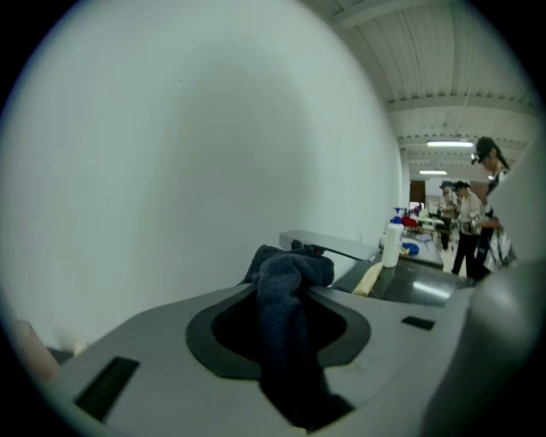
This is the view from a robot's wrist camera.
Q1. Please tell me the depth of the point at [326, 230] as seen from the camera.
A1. 306 mm.

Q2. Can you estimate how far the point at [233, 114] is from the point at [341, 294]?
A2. 229 mm.

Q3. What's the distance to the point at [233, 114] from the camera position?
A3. 142 mm.

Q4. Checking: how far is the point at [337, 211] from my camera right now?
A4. 333 mm.

